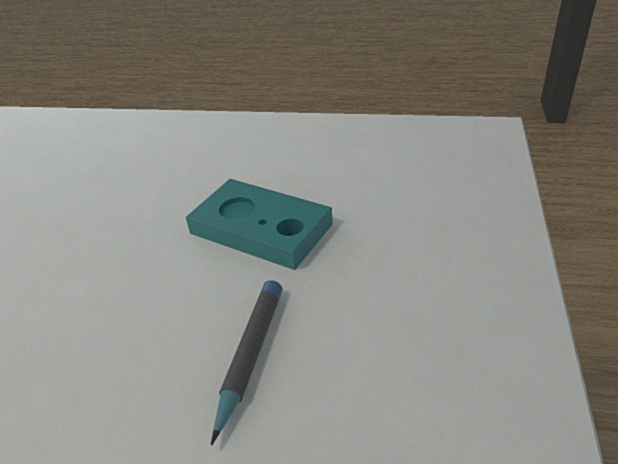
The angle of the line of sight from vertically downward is 51 degrees.
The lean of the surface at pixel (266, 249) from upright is 1 degree.
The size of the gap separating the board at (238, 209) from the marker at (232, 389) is 1 in.
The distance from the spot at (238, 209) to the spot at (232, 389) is 7 in.
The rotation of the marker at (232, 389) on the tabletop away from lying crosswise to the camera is 77 degrees.
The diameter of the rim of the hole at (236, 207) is 1 in.
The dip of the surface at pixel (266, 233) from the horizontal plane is 0 degrees.
